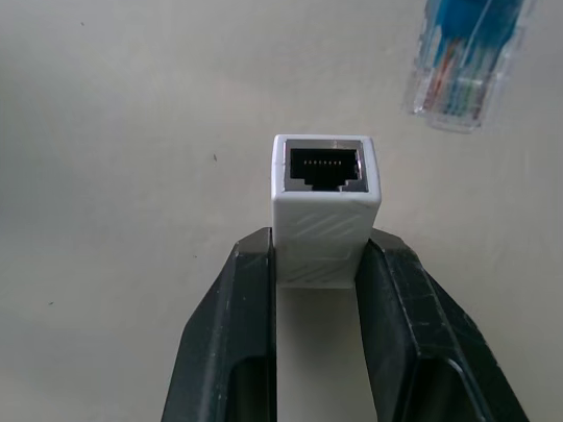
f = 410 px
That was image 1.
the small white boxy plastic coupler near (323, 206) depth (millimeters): 80
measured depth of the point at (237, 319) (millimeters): 66
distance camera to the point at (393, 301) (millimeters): 71
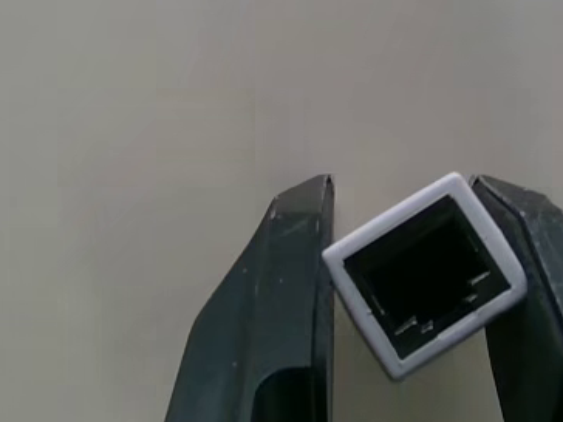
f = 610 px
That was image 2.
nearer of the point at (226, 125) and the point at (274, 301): point at (274, 301)
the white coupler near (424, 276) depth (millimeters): 77
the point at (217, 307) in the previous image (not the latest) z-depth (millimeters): 70
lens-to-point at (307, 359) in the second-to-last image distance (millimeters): 92
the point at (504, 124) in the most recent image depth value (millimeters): 109
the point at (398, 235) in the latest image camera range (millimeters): 78
